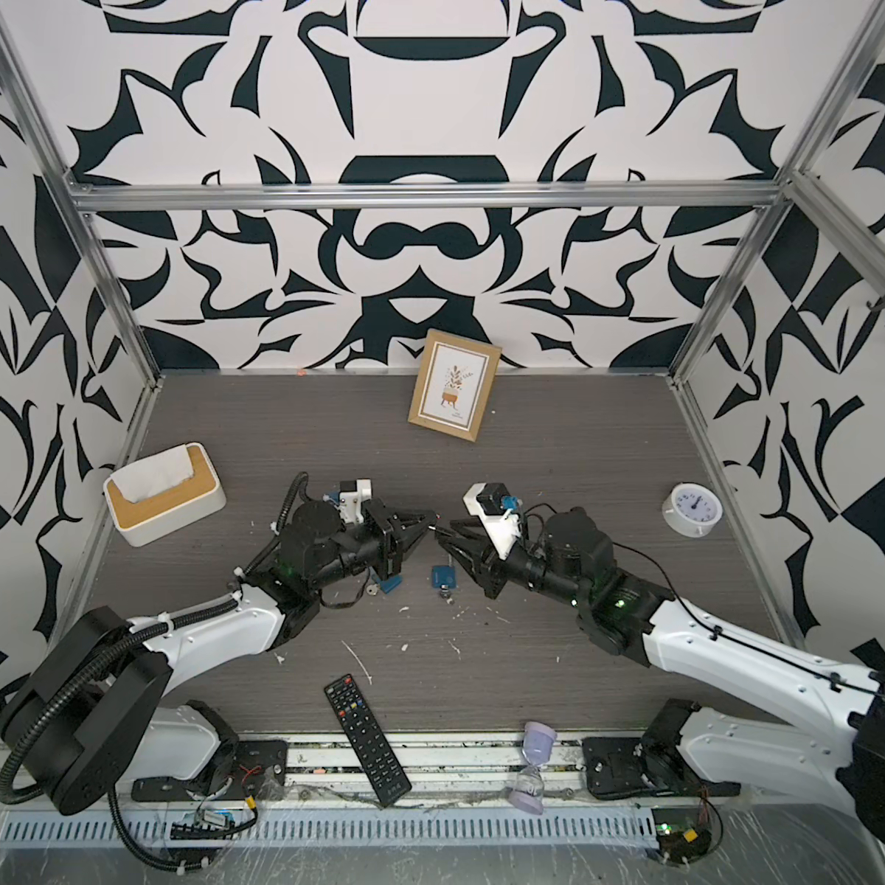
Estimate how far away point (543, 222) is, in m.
1.020
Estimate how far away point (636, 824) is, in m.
0.719
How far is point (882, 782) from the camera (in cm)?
41.6
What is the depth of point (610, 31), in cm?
78.5
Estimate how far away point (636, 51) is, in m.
0.807
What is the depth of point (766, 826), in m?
0.717
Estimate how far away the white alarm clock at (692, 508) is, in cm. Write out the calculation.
Edge pixels: (661, 508), (724, 508)
Physical size: about 11.1 cm
Apparent size = 724 - 661 = 63 px
Focal length: about 560 px
Distance = focal length * physical size / apparent size = 560 * 11.1 / 63 = 98.7 cm
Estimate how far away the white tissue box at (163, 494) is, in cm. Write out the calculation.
Edge pixels: (146, 458), (180, 529)
Physical size: about 13.7 cm
Apparent size = sqrt((180 - 146)^2 + (529 - 458)^2) = 79 px
Distance = focal length * physical size / apparent size = 560 * 13.7 / 79 = 97.1 cm
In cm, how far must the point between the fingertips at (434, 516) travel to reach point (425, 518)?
1.4
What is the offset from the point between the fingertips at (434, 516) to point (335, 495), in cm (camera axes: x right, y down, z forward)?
-13.9, -2.9, 0.8
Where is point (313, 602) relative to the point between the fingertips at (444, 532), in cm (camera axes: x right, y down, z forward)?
-16.5, 6.2, -11.4
